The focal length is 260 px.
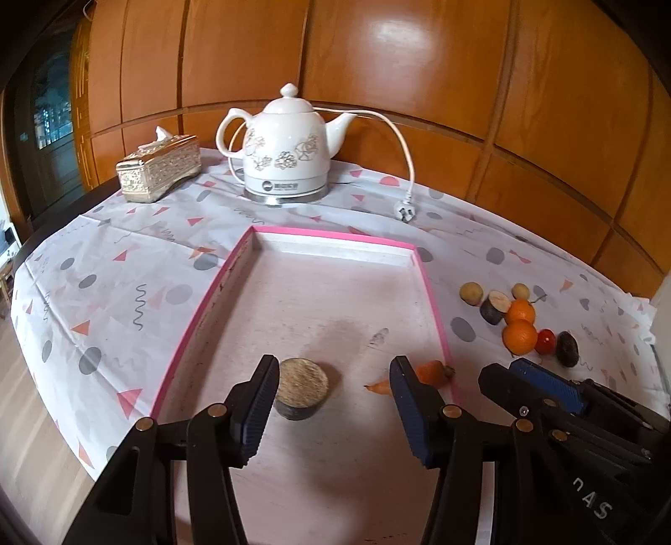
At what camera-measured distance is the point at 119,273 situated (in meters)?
0.240

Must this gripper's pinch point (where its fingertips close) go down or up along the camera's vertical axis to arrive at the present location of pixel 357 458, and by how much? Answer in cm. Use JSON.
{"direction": "down", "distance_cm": 7.0}

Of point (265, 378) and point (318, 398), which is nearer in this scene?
point (265, 378)

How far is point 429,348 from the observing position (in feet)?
0.661

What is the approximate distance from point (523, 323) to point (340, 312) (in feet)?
0.611

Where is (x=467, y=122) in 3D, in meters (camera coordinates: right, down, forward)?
(0.247, -0.310, 0.348)

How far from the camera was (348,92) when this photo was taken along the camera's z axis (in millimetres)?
384

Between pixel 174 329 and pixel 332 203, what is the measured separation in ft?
0.972

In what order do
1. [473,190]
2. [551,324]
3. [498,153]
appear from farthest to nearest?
[473,190] → [498,153] → [551,324]

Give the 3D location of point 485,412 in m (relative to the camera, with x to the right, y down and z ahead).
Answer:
(0.125, 0.098, 0.166)

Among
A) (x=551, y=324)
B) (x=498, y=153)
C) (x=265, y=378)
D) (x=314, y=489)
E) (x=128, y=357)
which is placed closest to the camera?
(x=265, y=378)

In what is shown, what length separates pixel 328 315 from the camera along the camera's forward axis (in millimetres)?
224

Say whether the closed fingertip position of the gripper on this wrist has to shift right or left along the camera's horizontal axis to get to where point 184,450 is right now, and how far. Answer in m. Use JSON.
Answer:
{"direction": "left", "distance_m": 0.046}

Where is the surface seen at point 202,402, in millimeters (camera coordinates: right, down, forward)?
(-90, 77, 151)

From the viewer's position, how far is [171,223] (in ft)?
1.077

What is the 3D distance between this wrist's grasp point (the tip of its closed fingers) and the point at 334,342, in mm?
73

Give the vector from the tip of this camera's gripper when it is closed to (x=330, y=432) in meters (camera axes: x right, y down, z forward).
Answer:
(-0.001, 0.056, 0.019)

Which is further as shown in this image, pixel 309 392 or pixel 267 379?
pixel 309 392

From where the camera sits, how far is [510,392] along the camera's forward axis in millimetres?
98

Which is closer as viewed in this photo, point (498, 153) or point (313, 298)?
point (313, 298)

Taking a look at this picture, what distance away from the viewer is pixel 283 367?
15.3cm

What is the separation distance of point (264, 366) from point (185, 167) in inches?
20.79

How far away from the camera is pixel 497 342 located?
0.225 metres

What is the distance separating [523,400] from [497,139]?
476 millimetres

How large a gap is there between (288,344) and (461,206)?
0.416 m

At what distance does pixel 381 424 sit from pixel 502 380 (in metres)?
0.086

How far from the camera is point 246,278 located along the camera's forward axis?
0.817 feet
